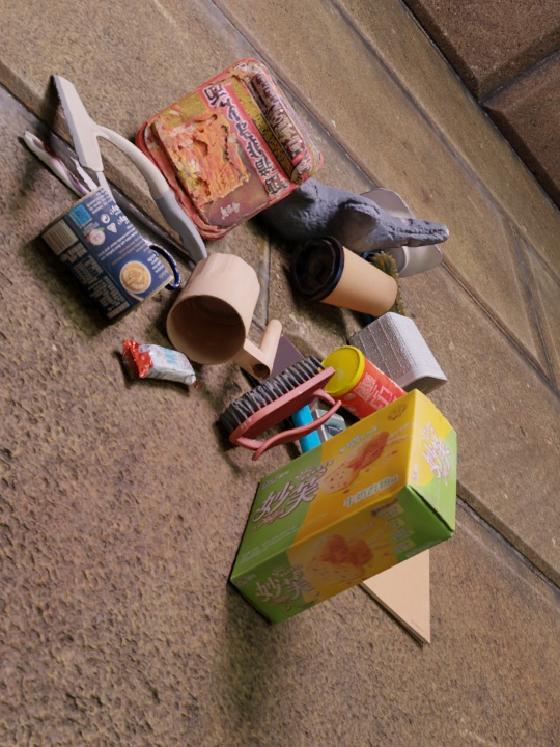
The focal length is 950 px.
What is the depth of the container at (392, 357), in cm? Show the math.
Opposite edges: (369, 323), (443, 385)
Real size across the view ~ 13.6 cm
Size in pixels = sqrt((443 - 369)**2 + (385 - 323)**2) = 97 px
Distance from the camera = focal length * real size / size in pixels = 950 * 13.6 / 97 = 133.2 cm
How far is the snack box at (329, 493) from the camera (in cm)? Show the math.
Opposite edges: (230, 580), (458, 445)
Real size across the view ~ 25.0 cm
Size in pixels = sqrt((458 - 230)**2 + (580 - 445)**2) = 265 px
Distance from the camera = focal length * real size / size in pixels = 950 * 25.0 / 265 = 89.6 cm
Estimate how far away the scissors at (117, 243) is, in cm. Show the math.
Opposite edges: (64, 162), (180, 286)
Real size across the view ~ 17.7 cm
Size in pixels = sqrt((180 - 64)**2 + (286 - 162)**2) = 170 px
Distance from the camera = focal length * real size / size in pixels = 950 * 17.7 / 170 = 98.9 cm
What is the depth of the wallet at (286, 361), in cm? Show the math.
Opposite edges: (297, 339), (288, 428)
Real size across the view ~ 10.7 cm
Size in pixels = sqrt((297 - 288)**2 + (428 - 339)**2) = 89 px
Distance from the camera = focal length * real size / size in pixels = 950 * 10.7 / 89 = 114.2 cm
